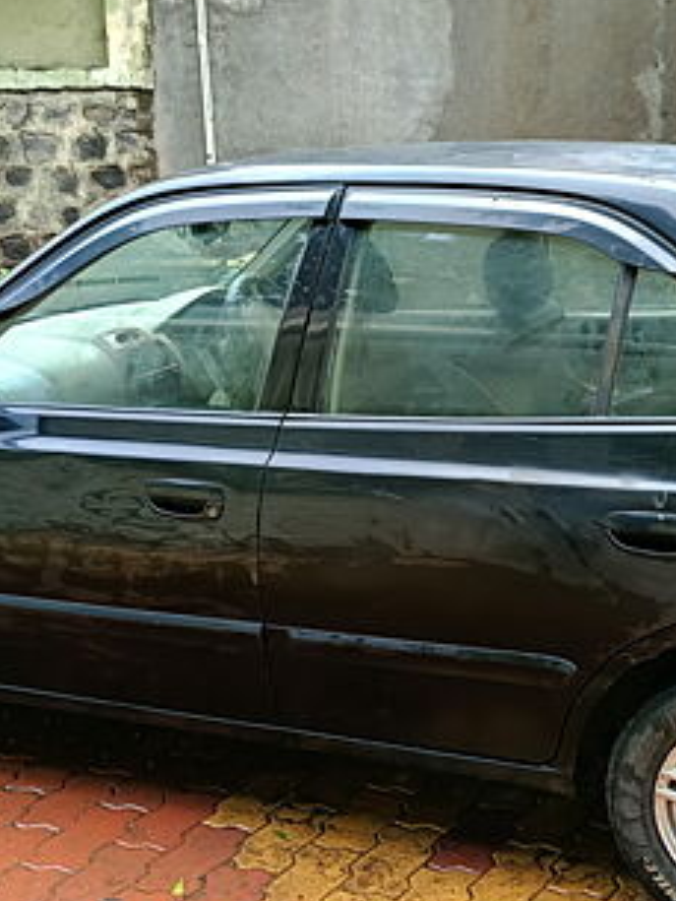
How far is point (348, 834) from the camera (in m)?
3.680
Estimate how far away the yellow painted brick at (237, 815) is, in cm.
377.0
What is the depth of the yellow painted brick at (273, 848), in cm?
360.9
